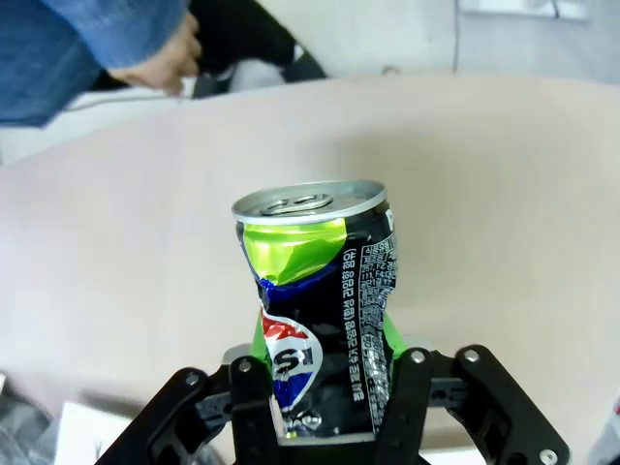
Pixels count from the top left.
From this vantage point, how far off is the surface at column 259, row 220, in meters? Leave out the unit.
0.100

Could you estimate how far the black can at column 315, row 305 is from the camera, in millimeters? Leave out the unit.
105

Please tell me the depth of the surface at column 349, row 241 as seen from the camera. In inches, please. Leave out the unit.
3.9

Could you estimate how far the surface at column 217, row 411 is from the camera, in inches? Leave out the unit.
4.0

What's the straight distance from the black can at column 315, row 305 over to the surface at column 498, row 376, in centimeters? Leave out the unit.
6.1

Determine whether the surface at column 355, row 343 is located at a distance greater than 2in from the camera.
yes

